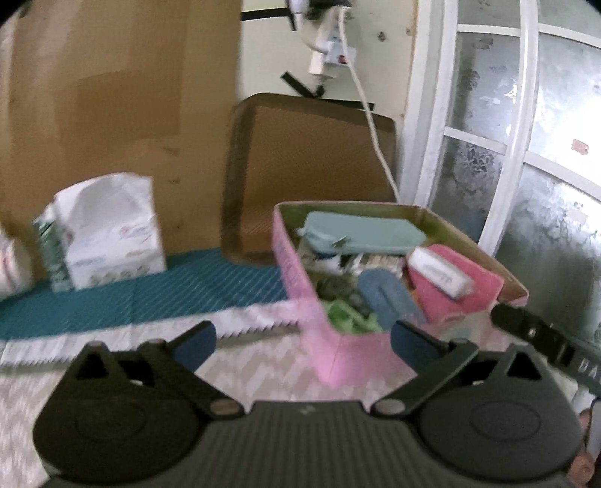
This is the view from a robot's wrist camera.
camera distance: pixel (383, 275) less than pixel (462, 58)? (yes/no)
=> Yes.
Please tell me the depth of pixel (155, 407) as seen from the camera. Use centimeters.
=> 5.2
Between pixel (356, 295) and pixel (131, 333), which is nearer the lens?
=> pixel (131, 333)
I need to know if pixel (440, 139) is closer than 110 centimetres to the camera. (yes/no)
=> Yes.
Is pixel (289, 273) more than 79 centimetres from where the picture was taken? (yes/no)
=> No.
